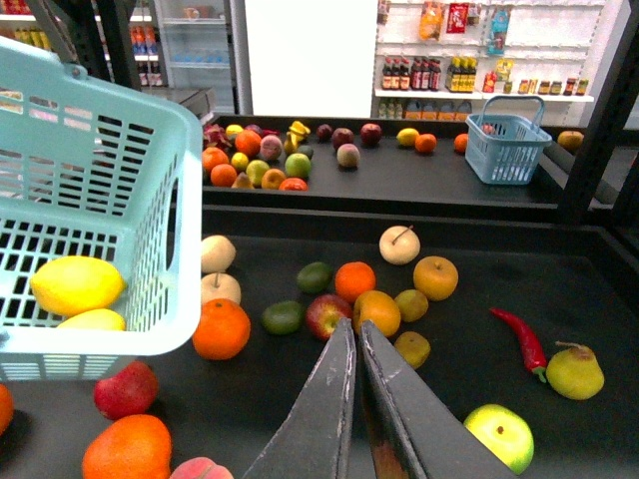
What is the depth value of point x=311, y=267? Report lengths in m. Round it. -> Roughly 0.82 m.
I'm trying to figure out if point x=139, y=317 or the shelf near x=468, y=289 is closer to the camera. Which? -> Point x=139, y=317.
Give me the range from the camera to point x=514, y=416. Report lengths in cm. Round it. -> Roughly 52 cm.
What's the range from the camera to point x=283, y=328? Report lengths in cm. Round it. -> Roughly 70 cm.
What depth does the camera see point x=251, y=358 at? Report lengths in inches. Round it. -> Roughly 26 in.
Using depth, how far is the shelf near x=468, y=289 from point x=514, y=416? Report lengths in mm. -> Roughly 351 mm.
